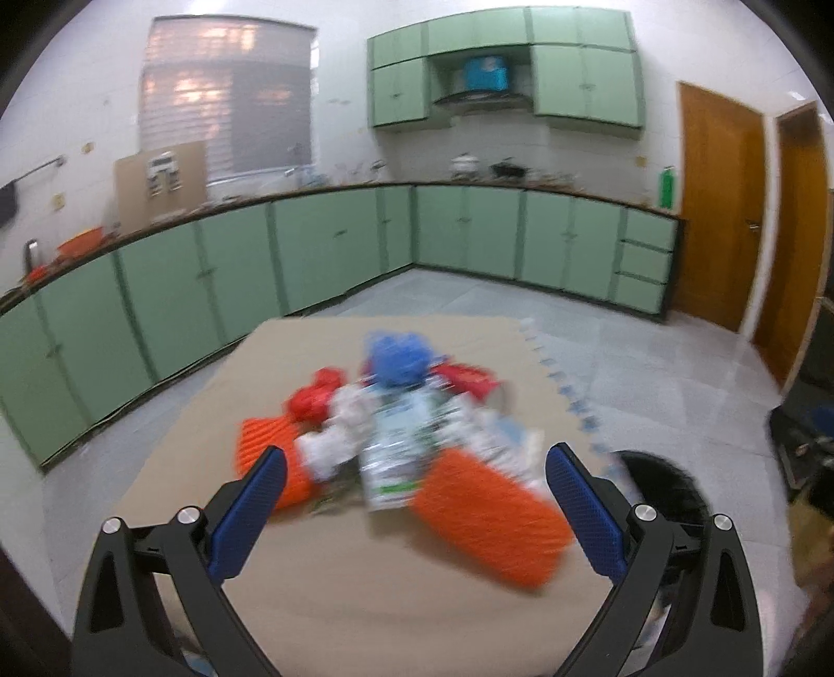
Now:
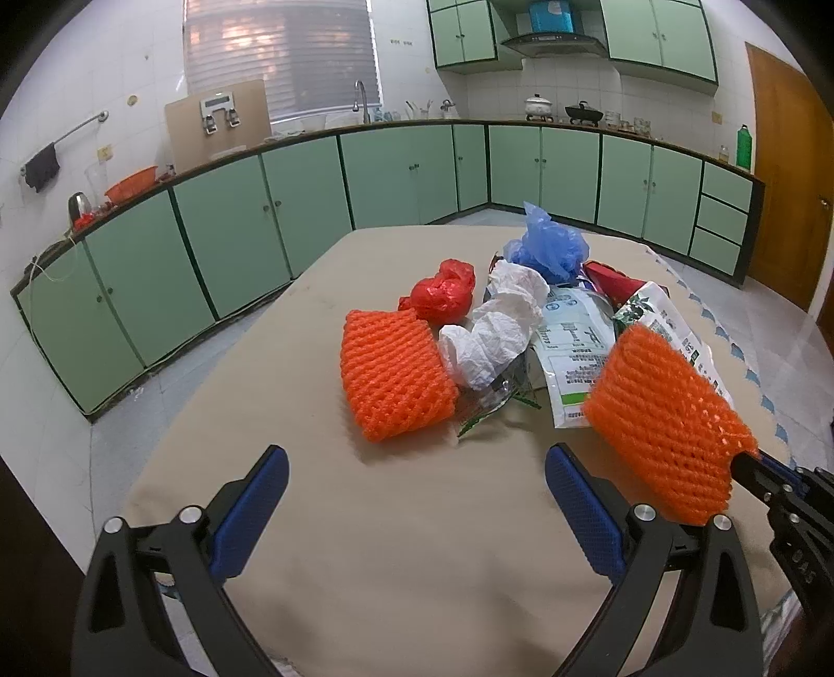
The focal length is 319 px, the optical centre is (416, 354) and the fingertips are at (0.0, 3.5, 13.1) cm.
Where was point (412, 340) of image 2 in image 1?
[282, 443]
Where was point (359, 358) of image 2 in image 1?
[247, 457]
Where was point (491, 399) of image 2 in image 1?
[336, 487]
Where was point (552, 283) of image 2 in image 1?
[401, 388]
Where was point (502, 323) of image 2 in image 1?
[337, 435]
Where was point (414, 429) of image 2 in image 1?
[280, 507]
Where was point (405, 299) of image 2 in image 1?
[288, 403]
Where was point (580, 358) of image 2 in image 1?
[400, 458]
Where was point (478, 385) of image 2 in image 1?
[318, 480]
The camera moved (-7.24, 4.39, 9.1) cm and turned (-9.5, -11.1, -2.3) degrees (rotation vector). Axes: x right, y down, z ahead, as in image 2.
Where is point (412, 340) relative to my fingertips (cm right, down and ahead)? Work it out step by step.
Same point in image 1: (282, 443)
Lens distortion: too large to triangulate
Depth by eye ≈ 22.4 cm
Right of the camera = (x - centre x) · depth / focal length = (412 - 416) · 22.4 / 319 = -0.3 cm
Down from the camera = (y - centre y) · depth / focal length = (340 - 354) · 22.4 / 319 = -1.0 cm
Offset = (right, down, depth) - fingertips = (-0.3, -1.0, 22.4) - (0.0, 3.5, 13.1) = (-0.3, -4.5, 9.3) cm
Would closing now pinch that exact spot? no
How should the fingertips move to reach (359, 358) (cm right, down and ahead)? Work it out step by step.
Same point in image 1: (247, 457)
Lens distortion: too large to triangulate
Depth by eye ≈ 20.8 cm
Right of the camera = (x - centre x) · depth / focal length = (359 - 416) · 20.8 / 319 = -3.7 cm
Down from the camera = (y - centre y) · depth / focal length = (358 - 354) · 20.8 / 319 = 0.3 cm
Offset = (right, down, depth) - fingertips = (-3.7, 0.3, 20.8) - (0.0, 3.5, 13.1) = (-3.7, -3.2, 7.7) cm
Would closing now pinch that exact spot? no
